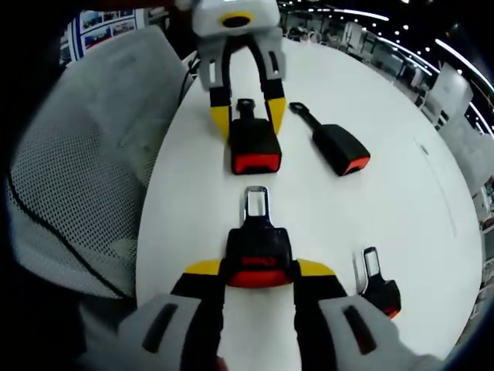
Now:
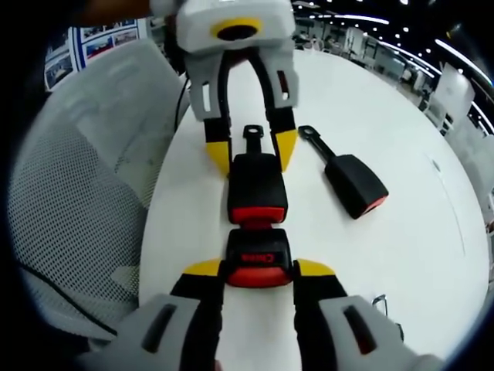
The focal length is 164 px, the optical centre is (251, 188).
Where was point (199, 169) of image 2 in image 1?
[202, 133]
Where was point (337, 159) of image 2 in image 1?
[323, 127]
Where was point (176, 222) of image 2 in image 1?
[180, 175]
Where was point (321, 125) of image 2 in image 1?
[311, 103]
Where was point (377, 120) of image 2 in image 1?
[365, 104]
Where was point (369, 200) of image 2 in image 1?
[351, 157]
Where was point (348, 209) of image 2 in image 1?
[333, 166]
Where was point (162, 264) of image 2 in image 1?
[165, 212]
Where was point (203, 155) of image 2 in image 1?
[205, 122]
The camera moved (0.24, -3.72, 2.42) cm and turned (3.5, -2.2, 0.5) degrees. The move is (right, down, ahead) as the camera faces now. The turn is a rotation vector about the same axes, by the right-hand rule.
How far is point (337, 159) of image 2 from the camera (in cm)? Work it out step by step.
Same point in image 1: (323, 127)
Lens distortion: too large to triangulate
Depth ≈ 16.7 cm
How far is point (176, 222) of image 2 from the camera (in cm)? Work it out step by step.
Same point in image 1: (180, 175)
Lens distortion: too large to triangulate
Depth ≈ 14.7 cm
